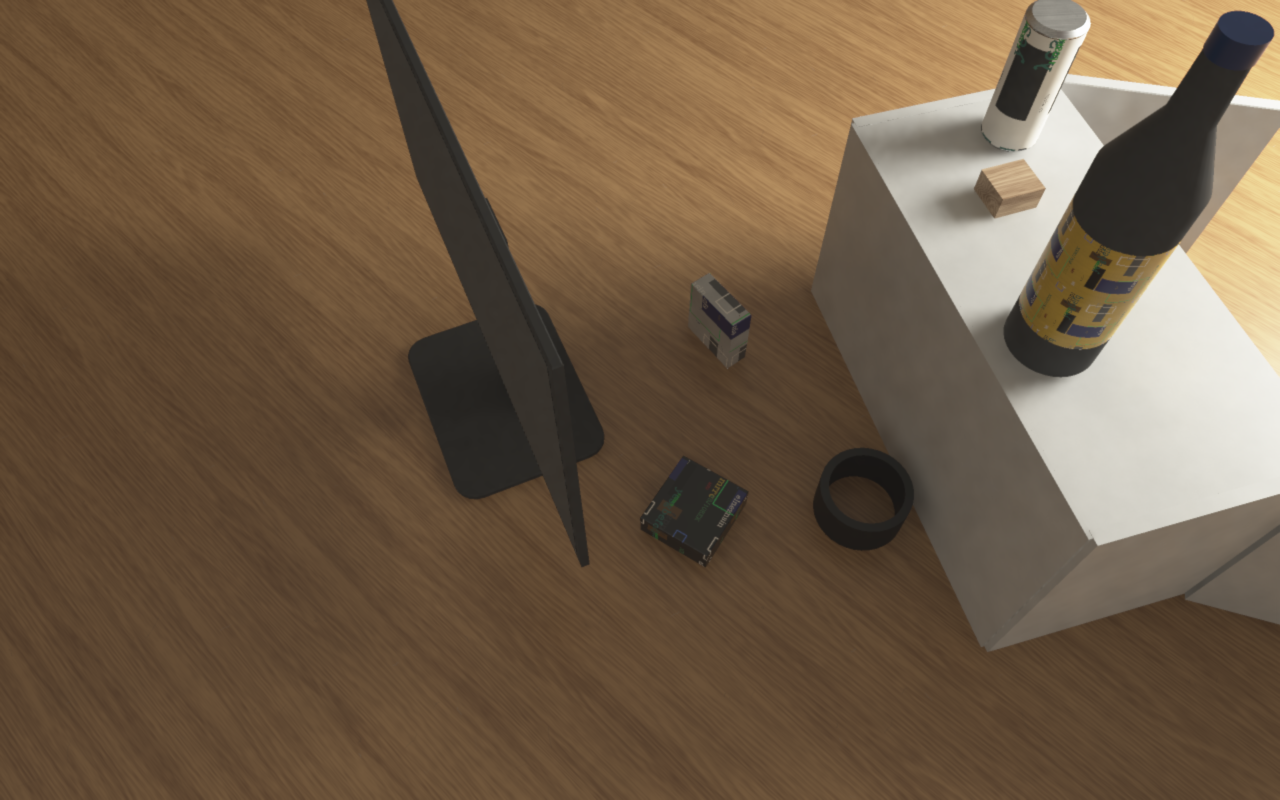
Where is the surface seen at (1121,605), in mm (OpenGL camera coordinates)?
(459, -196, -905)

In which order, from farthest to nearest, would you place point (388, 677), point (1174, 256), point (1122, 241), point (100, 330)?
point (100, 330) > point (388, 677) > point (1174, 256) > point (1122, 241)

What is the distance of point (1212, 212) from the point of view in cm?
105.1

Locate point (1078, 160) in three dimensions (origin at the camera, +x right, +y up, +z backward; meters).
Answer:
(0.413, 0.225, -0.894)

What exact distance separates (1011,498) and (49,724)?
2.920 feet

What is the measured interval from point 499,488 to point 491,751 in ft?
0.862

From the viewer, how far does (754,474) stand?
3.329ft

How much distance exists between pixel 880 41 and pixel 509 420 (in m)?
0.810

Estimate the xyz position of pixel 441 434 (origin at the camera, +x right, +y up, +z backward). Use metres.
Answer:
(-0.215, -0.037, -1.031)

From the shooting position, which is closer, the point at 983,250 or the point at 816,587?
the point at 983,250

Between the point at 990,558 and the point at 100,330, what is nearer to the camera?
the point at 990,558

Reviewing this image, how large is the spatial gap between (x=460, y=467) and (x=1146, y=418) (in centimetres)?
64.7

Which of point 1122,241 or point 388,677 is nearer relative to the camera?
point 1122,241

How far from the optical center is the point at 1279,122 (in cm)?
94.1

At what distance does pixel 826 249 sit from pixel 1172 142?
494 millimetres

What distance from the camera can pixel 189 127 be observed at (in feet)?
4.249

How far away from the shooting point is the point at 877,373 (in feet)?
3.297

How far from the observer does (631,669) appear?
0.906 meters

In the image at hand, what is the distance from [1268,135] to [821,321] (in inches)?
18.97

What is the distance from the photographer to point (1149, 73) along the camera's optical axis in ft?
4.409

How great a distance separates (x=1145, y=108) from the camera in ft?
3.142

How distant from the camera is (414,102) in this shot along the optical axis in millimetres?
800

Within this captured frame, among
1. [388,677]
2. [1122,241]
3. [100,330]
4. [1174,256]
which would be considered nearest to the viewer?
[1122,241]
